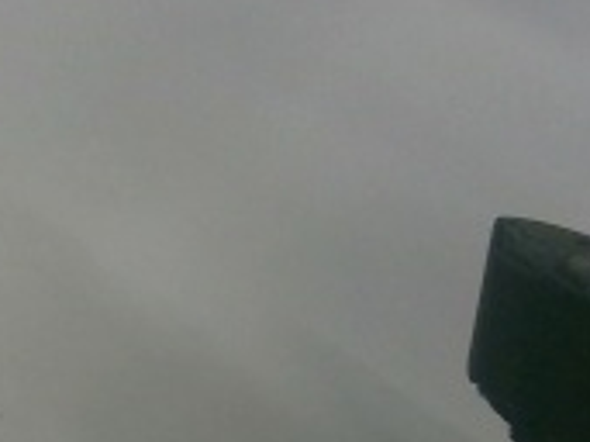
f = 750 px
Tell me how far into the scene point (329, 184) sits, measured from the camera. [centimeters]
15.2
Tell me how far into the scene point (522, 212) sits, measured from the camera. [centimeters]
15.1
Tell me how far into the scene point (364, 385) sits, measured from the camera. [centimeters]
13.1
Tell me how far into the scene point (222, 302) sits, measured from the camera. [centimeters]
13.7
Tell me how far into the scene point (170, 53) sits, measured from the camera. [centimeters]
16.7
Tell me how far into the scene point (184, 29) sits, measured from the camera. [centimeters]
17.1
